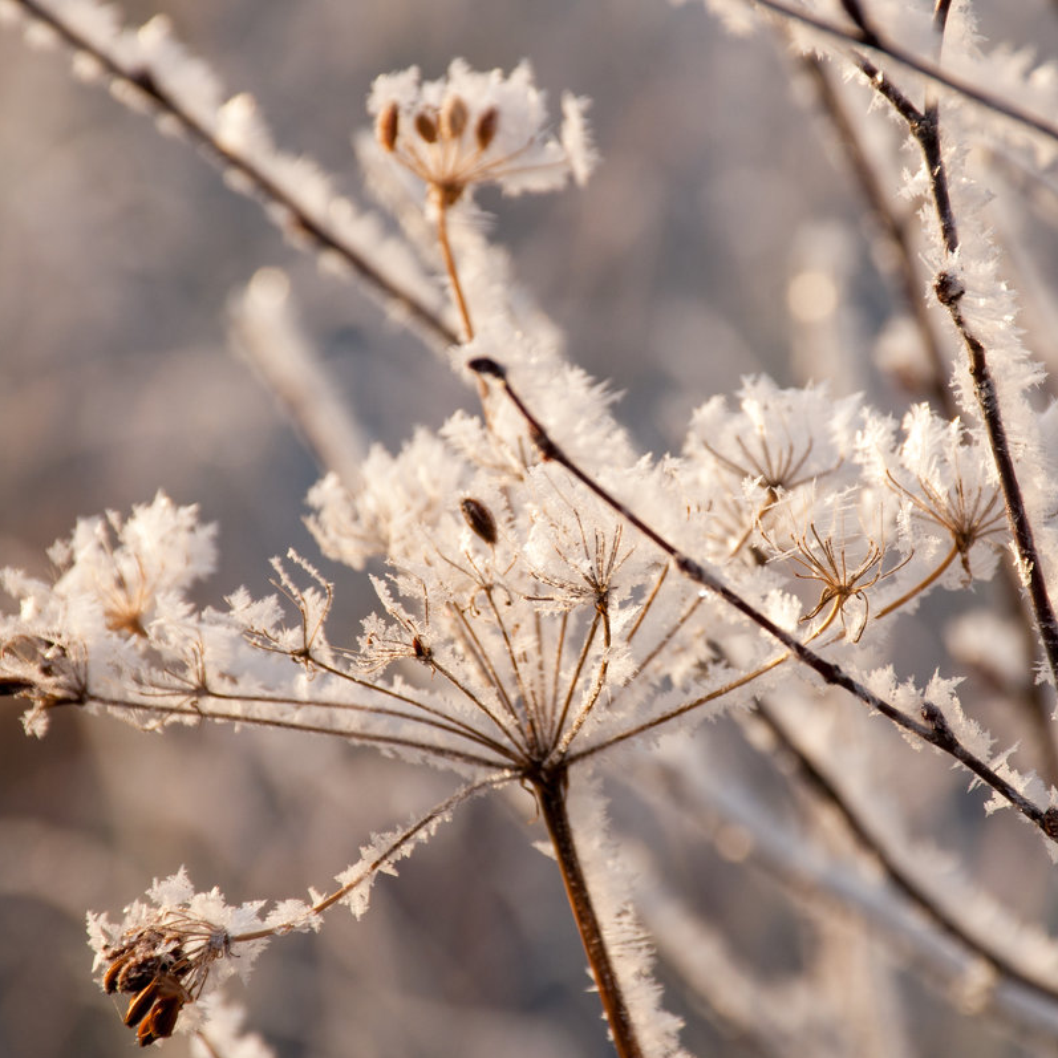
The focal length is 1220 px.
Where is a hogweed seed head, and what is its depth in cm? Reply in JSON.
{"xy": [478, 133], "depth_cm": 16.1}
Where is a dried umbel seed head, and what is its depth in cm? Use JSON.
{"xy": [162, 973], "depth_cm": 13.8}
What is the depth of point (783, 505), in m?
0.147
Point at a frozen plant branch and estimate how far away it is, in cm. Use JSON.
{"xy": [818, 664], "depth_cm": 12.9}
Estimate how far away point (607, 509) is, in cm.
13.9
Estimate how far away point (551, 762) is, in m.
0.153
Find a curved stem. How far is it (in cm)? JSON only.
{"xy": [452, 268], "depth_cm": 15.9}
